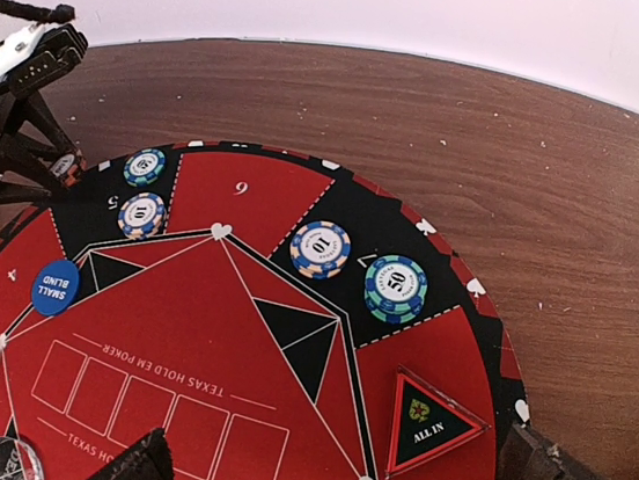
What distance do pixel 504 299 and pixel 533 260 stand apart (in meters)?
0.047

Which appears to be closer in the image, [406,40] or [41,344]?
[41,344]

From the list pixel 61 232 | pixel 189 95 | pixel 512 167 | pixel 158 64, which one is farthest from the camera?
pixel 158 64

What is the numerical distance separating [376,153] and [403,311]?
15.4 centimetres

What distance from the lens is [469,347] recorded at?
235 mm

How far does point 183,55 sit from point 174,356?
15.26 inches

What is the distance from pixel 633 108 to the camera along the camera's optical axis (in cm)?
40.8

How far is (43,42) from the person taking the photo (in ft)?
0.547

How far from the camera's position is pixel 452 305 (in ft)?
0.825

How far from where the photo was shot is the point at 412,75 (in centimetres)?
41.0

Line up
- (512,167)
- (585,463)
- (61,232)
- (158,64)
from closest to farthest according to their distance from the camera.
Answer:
(585,463) < (61,232) < (512,167) < (158,64)

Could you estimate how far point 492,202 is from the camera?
12.02 inches

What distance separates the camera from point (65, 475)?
185mm

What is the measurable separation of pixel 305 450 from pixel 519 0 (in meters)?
0.503

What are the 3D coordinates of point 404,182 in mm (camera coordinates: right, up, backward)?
(70, 47, -316)

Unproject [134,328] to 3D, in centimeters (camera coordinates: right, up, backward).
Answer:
(-12.7, -6.0, -24.5)

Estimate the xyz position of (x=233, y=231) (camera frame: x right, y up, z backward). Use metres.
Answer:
(-0.064, 0.007, -0.289)

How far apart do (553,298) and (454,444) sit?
13.5 cm

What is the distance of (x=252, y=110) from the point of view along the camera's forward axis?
373mm

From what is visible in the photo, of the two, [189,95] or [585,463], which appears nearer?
[585,463]

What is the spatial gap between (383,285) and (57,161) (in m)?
0.273

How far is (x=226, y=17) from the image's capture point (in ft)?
1.542

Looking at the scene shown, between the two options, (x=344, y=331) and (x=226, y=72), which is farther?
(x=226, y=72)
